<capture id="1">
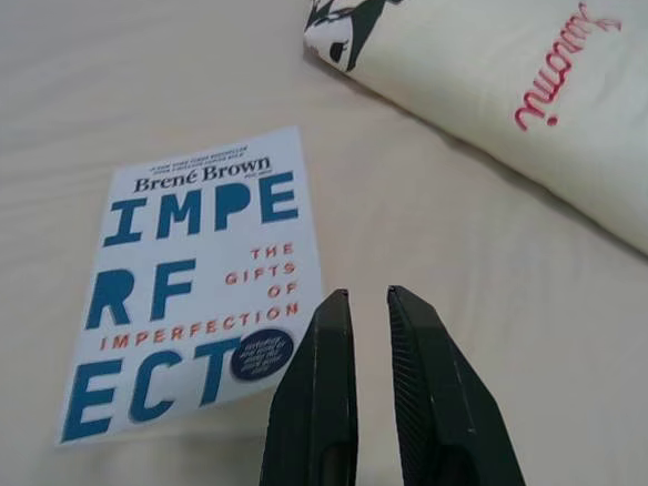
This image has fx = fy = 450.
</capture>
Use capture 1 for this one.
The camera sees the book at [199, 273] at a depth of 0.267 metres.
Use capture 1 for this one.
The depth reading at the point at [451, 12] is 0.358 metres.
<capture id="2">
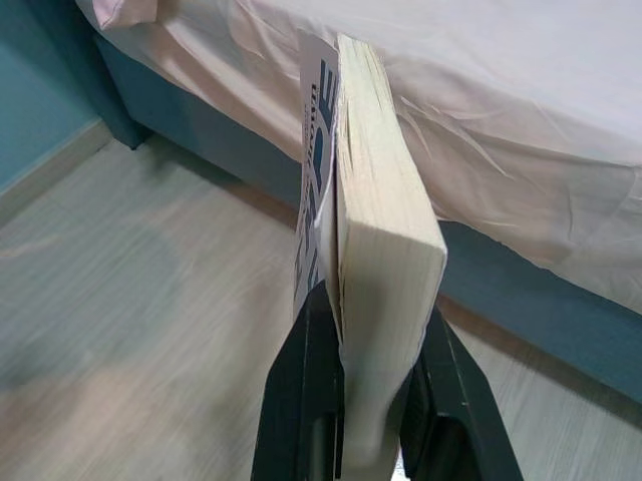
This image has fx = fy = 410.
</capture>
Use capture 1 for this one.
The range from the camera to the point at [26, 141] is 0.329 metres.
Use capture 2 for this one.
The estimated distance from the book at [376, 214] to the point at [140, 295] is 0.811 metres.
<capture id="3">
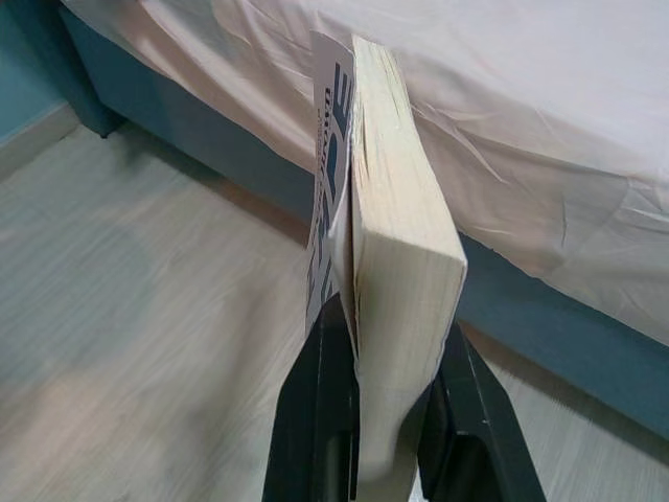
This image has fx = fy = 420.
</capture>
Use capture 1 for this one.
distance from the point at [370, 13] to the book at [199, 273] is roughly 0.265 metres
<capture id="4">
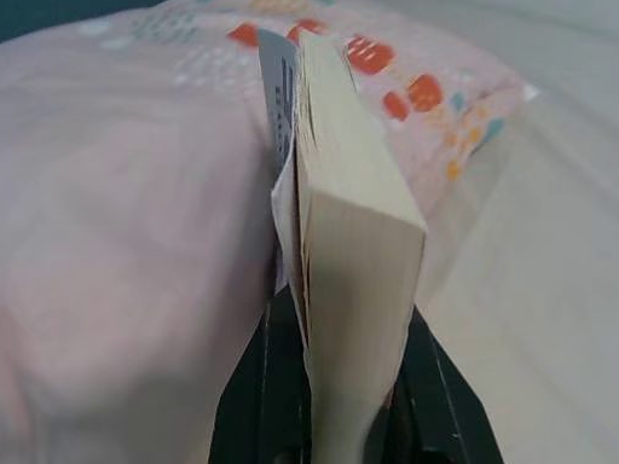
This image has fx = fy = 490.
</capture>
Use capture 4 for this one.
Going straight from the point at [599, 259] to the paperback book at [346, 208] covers 0.423 metres.
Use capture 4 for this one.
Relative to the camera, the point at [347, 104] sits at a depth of 0.105 metres.
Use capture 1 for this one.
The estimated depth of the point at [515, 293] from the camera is 0.309 metres.
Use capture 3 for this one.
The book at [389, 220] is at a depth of 0.069 metres.
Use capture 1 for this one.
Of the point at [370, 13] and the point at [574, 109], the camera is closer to the point at [574, 109].
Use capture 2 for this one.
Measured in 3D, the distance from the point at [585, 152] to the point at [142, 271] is 0.758 metres.
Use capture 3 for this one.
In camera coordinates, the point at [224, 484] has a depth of 0.605 metres.
